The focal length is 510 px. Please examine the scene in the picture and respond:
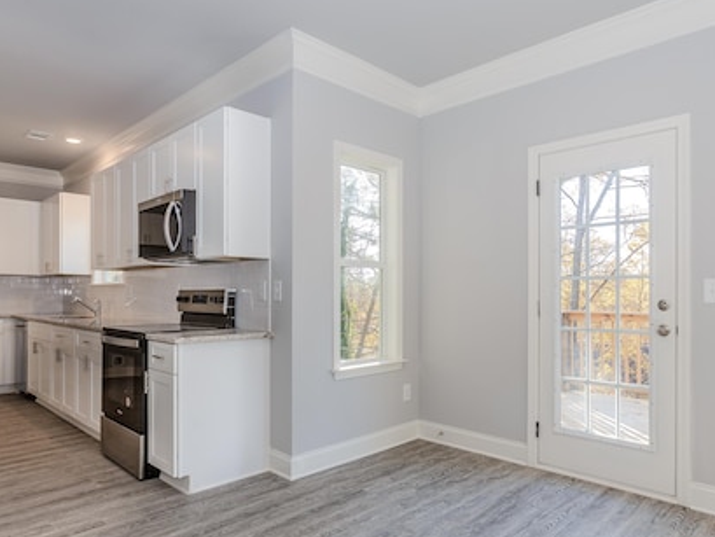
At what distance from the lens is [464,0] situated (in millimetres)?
2834

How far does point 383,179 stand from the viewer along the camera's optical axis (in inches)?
156

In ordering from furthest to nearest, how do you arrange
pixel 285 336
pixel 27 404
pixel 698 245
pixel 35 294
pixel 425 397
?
pixel 35 294, pixel 27 404, pixel 425 397, pixel 285 336, pixel 698 245

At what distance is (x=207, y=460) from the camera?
120 inches

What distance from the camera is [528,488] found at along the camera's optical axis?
2889 mm

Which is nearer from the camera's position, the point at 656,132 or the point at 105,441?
the point at 656,132

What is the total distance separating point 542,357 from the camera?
3216 mm

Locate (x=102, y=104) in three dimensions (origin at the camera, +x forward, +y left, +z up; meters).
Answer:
(4.41, 2.07, 1.33)

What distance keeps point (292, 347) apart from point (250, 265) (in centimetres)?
71

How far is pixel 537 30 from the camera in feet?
10.2

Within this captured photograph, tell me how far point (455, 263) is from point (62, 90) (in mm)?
3258

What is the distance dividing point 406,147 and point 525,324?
162 cm

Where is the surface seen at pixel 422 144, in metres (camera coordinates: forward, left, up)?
(4.08, -0.52, 0.97)

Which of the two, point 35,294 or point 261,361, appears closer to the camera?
point 261,361

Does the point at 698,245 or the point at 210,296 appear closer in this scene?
the point at 698,245

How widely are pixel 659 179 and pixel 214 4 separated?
263cm

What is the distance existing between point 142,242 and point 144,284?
103 cm

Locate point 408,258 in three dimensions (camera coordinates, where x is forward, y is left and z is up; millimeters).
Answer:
(3942, -400, 74)

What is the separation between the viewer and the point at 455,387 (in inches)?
147

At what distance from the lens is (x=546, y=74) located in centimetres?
330

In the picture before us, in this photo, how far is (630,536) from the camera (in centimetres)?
230

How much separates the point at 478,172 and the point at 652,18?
134 centimetres

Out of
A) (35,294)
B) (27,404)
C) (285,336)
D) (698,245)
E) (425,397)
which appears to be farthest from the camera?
(35,294)
